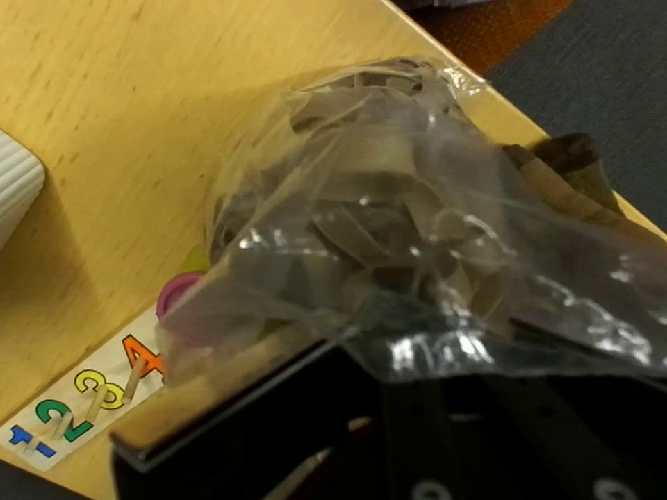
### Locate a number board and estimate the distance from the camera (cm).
(83, 403), 38.1 centimetres

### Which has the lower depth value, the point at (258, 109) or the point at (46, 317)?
the point at (258, 109)

